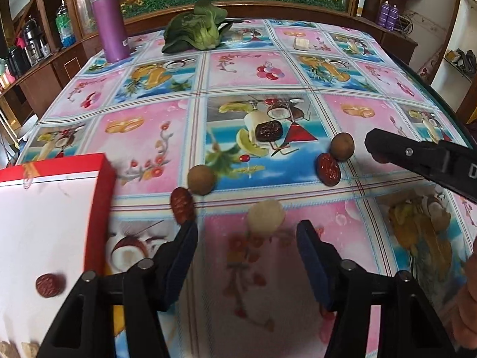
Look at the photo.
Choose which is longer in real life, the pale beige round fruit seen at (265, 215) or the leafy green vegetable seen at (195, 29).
The leafy green vegetable
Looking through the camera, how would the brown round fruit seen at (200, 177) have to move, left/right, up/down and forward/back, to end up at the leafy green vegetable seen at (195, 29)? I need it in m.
Left: 0.057 m, up: 0.254 m and forward: 0.145 m
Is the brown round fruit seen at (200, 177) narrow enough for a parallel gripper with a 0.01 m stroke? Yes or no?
No
